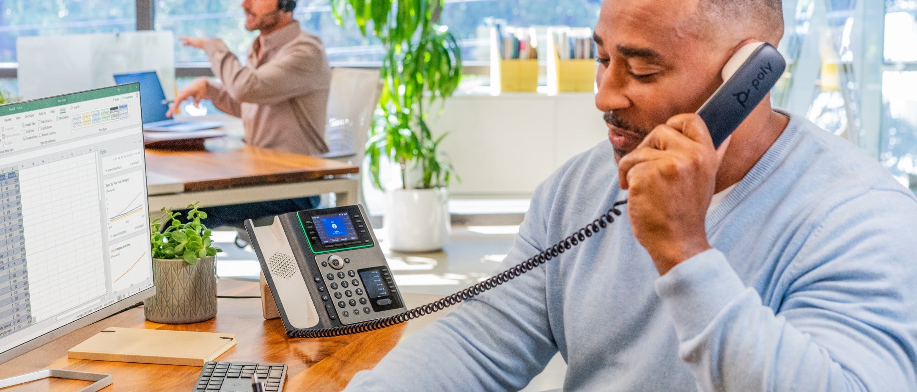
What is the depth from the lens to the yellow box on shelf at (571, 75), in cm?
503.9
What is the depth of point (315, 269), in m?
1.423
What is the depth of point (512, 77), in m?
5.066
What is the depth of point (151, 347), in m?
1.264
